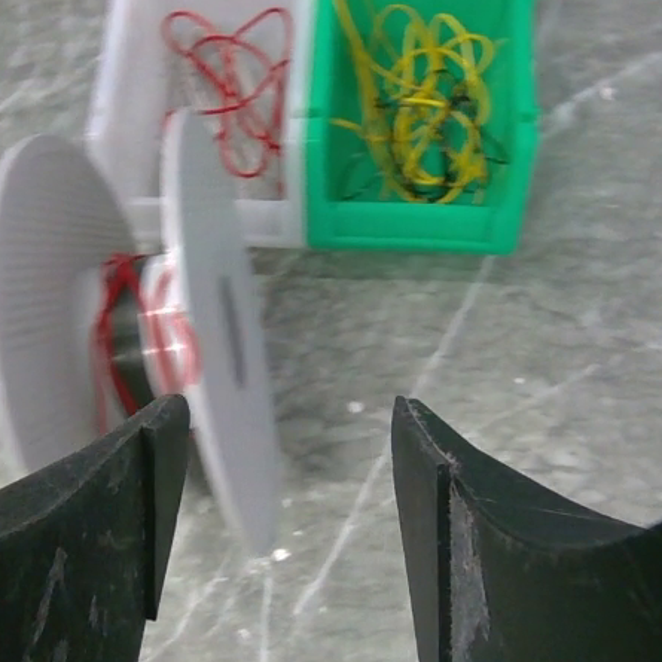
Input: Which of the gripper's sides, right or left, faces away from the spool at pixel (36, 329) from the wrist camera's view?
(1) right
(2) left
Output: 1
Input: In an unaltered print of this photo, which half, left or right, should you tell a friend to check for the spool at pixel (36, 329)?
(1) right
(2) left
Output: 2
Input: If an object sitting exactly at the photo's centre swapped places with the white bin at pixel (137, 81), which way would that object move, right or left?
(1) left
(2) right
Output: 1
